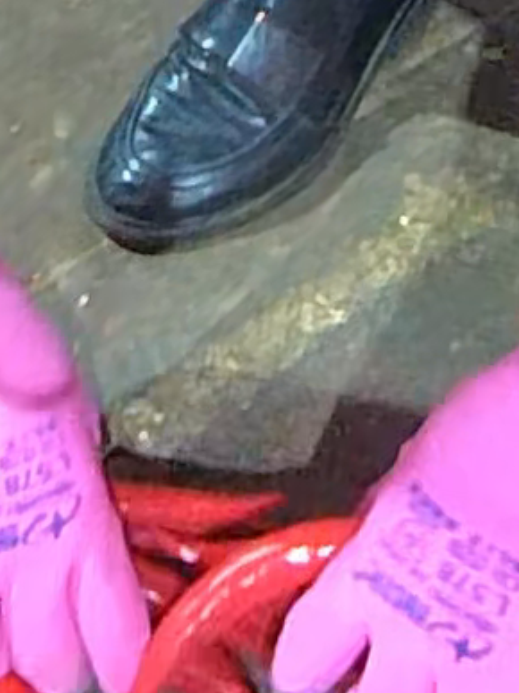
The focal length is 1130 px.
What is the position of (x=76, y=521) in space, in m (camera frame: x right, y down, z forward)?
(-0.060, 0.057, 0.374)

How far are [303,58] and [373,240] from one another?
0.094 metres

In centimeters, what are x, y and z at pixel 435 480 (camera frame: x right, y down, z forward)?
(5.4, 4.1, 35.8)

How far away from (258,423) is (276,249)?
0.092 meters

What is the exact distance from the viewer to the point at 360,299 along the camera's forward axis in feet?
1.727

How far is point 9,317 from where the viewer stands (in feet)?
1.258

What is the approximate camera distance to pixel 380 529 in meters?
0.366

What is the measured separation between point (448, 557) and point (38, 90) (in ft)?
1.174

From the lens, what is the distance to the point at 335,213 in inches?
21.64

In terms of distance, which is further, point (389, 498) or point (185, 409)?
point (185, 409)

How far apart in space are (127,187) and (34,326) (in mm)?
154

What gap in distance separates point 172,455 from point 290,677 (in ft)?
0.392

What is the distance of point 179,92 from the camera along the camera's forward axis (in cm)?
53.3

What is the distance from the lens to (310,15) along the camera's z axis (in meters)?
0.529

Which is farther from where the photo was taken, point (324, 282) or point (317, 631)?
point (324, 282)

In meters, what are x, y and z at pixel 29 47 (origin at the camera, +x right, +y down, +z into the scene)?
(-0.128, -0.167, 0.612)

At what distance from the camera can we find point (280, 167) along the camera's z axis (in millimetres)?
539

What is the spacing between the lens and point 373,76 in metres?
0.588

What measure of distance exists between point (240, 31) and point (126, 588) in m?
0.270

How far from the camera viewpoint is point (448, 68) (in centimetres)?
60.0
